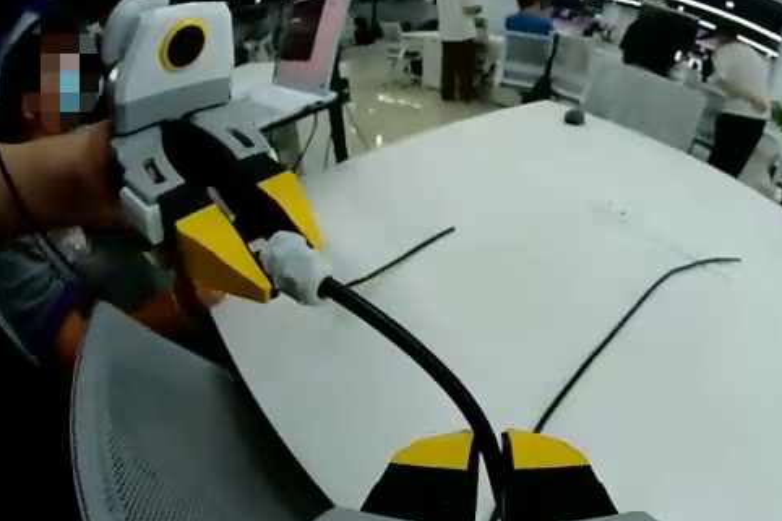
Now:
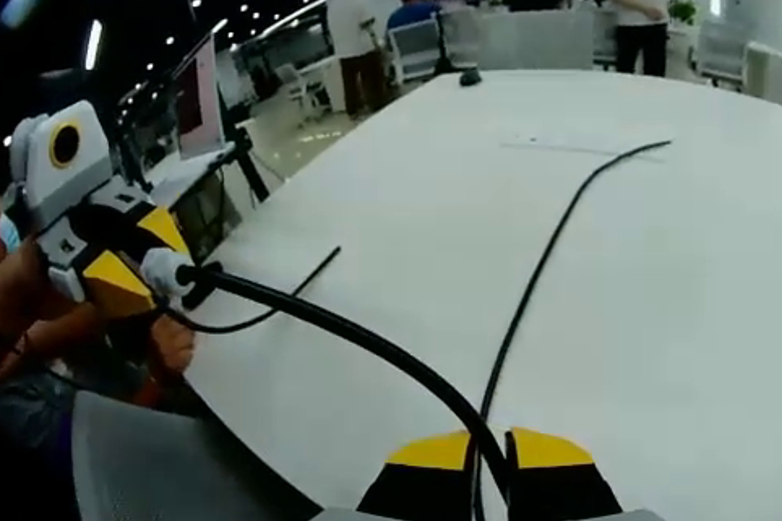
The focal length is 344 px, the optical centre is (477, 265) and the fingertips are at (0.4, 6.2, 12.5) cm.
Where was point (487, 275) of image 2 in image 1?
[553, 337]
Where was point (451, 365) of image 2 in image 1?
[501, 412]
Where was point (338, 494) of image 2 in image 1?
[349, 482]
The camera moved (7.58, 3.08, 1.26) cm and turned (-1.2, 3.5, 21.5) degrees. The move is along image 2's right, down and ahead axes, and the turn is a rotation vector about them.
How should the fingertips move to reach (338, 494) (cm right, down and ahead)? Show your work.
Match in image 1: (349, 482)
Lens distortion: too large to triangulate
Depth by eye ≈ 21.1 cm
Right of the camera ≈ -11.0 cm
Down from the camera ≈ 18.1 cm
From the fingertips = (right, down, depth) − fingertips = (-11.0, 18.1, 21.1) − (0.4, 6.2, 12.5) = (-11.4, 11.9, 8.6) cm
Is that point where the fingertips would close? no
